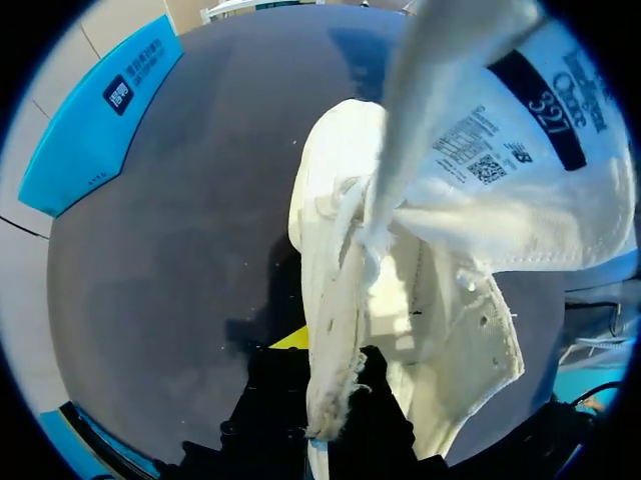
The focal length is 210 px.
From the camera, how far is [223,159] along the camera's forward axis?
179 millimetres

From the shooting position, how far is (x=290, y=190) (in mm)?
173

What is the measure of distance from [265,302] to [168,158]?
19.4cm

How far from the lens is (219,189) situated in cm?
17.2

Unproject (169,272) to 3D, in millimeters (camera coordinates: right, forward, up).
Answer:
(-133, 154, -25)

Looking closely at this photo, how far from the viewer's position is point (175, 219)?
6.49 inches

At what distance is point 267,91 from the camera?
202 mm

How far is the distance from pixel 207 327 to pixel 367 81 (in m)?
0.326

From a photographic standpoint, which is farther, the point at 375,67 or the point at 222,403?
the point at 375,67

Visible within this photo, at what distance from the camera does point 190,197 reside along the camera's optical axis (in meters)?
0.170

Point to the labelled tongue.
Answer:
(521, 170)

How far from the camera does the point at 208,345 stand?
142mm

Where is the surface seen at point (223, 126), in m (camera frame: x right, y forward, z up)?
(-0.104, 0.189, 0.130)

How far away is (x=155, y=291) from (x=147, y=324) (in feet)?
0.119

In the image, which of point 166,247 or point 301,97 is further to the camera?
point 301,97

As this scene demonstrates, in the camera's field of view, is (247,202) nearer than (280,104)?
Yes

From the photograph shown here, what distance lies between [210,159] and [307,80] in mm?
156

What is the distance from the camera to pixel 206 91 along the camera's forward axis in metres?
0.206
